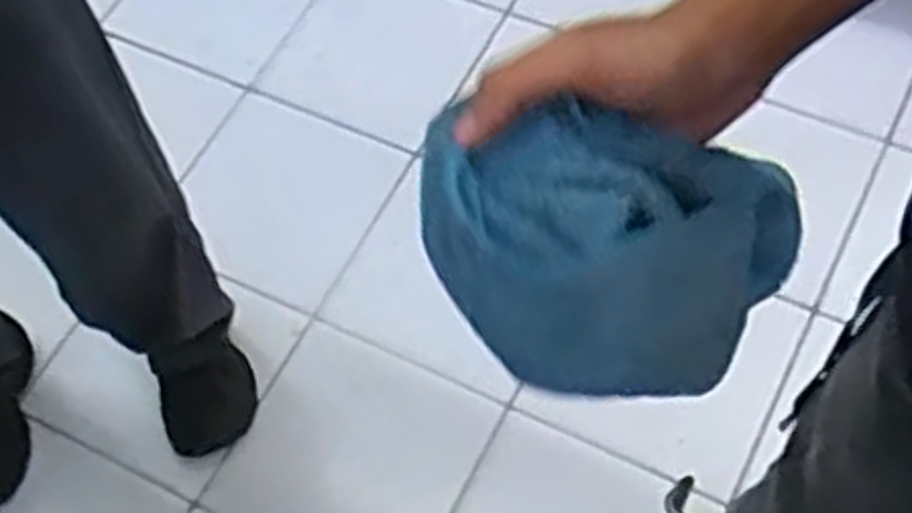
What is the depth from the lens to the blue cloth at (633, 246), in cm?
51.9
